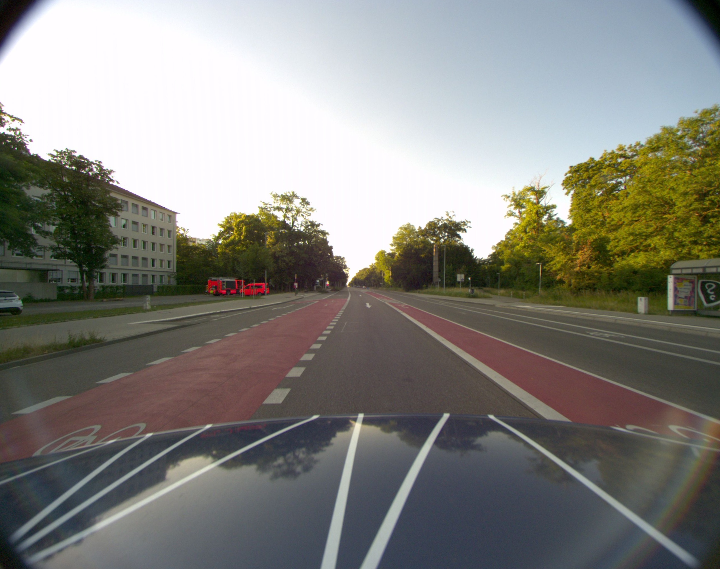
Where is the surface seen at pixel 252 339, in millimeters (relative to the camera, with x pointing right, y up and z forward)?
(-3563, -1712, 8299)

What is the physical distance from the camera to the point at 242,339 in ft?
27.0

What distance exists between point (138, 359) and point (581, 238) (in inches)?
1545

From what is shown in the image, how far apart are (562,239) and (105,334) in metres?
41.1

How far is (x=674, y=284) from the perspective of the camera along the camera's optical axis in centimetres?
1361

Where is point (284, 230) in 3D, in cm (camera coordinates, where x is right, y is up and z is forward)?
(-1651, 1220, 5401)

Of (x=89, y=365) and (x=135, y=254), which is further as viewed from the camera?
(x=135, y=254)

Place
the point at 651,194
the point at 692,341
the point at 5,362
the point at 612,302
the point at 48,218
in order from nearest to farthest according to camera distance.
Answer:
the point at 5,362, the point at 692,341, the point at 612,302, the point at 48,218, the point at 651,194

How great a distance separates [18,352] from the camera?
19.5 feet

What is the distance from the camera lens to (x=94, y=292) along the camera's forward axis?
29060 mm

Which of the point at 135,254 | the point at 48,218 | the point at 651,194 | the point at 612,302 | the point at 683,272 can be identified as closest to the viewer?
the point at 683,272

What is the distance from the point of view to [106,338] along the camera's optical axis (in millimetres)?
8506

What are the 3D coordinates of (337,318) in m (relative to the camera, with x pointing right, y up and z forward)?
(-1.19, -1.59, 12.80)

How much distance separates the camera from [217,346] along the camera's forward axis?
24.1 ft

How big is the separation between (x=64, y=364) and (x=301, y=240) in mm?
47186

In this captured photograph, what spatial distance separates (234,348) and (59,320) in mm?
12952

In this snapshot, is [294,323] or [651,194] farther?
[651,194]

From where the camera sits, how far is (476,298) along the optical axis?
106 feet

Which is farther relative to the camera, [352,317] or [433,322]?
[352,317]

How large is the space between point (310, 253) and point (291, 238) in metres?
4.89

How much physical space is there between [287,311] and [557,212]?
58101 mm

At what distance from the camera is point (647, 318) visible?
12.8 m

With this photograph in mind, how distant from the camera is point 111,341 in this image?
8.15m
